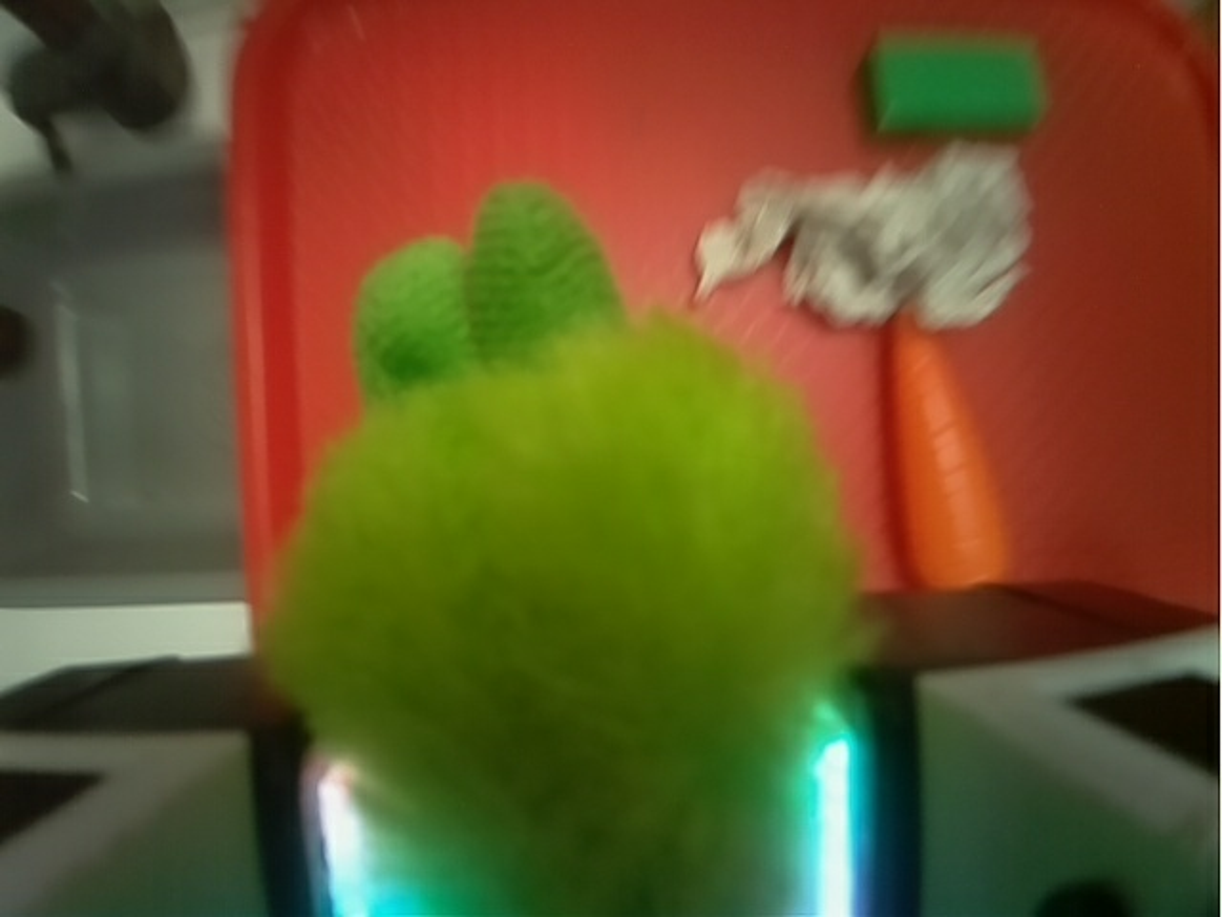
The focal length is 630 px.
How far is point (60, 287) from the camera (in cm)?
22.8
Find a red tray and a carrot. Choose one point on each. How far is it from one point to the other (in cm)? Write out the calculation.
Red tray: pixel (384, 109), depth ≈ 21.2 cm
Carrot: pixel (957, 545), depth ≈ 19.5 cm
Difference across the image ≈ 23.9 cm
Depth difference = 21.2 − 19.5 = 1.7 cm
Distance = √(difference across the image² + depth difference²) = √(23.9² + 1.7²) = 24.0 cm
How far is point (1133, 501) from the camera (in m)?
0.217
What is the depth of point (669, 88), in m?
0.210
